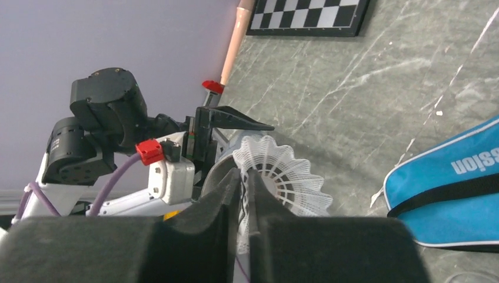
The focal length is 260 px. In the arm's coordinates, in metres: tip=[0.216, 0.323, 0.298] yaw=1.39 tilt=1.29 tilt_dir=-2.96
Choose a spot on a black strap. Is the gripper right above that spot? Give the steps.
Black strap: at (482, 186)
Where the gripper would land: (294, 177)
Offset right in the image ≈ 0.057 m
Offset up in the image ≈ 0.000 m
Image right, in the arm's axes = (cos(yaw), sin(yaw)) = (cos(1.39), sin(1.39)) = (0.180, 0.984)
Image up, in the arm's axes = (-sin(yaw), cos(yaw)) = (-0.984, 0.180)
Move = offset right * image right + offset up * image up = 0.057 * (0.180, 0.984) + 0.000 * (-0.984, 0.180) = (0.010, 0.056) m
Goal = tip + move = (0.216, 0.323) + (0.010, 0.056) = (0.226, 0.379) m
Length of the move = sqrt(0.010^2 + 0.056^2) = 0.057 m
Lined up (within 0.02 m)? 0.057 >= 0.02, so no
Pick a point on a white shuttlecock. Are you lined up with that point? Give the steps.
White shuttlecock: at (295, 186)
Where the gripper would land: (294, 177)
Offset right in the image ≈ -0.001 m
Offset up in the image ≈ -0.006 m
Image right, in the arm's axes = (cos(yaw), sin(yaw)) = (cos(1.39), sin(1.39)) = (0.180, 0.984)
Image up, in the arm's axes = (-sin(yaw), cos(yaw)) = (-0.984, 0.180)
Move = offset right * image right + offset up * image up = -0.001 * (0.180, 0.984) + (-0.006) * (-0.984, 0.180) = (0.006, -0.002) m
Goal = tip + move = (0.216, 0.323) + (0.006, -0.002) = (0.222, 0.321) m
Length of the move = sqrt(0.006^2 + (-0.002)^2) = 0.006 m
Lined up (within 0.02 m)? 0.006 < 0.02, so yes
